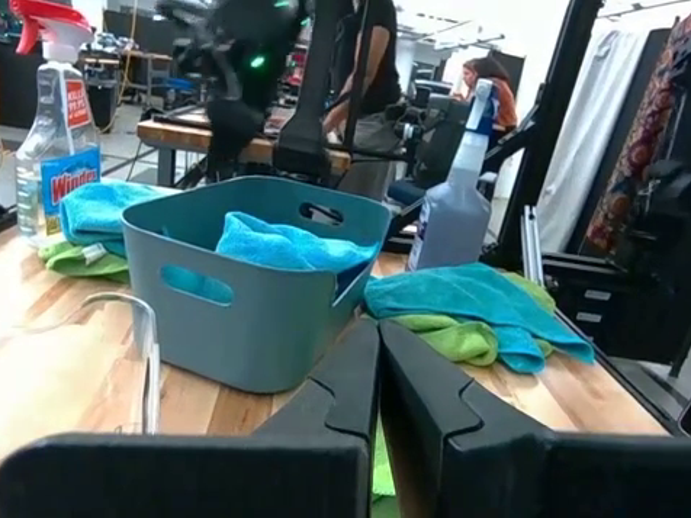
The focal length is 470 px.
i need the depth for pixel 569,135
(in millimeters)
3554 millimeters.
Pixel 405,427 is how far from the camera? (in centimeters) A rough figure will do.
Estimated at 8 centimeters.
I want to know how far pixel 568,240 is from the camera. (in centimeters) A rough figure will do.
It's 355 centimeters away.
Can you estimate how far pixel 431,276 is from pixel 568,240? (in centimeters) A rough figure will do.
Close to 338 centimeters.
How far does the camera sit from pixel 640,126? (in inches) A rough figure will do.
I'd estimate 104 inches.
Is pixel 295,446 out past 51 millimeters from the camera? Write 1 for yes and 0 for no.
0
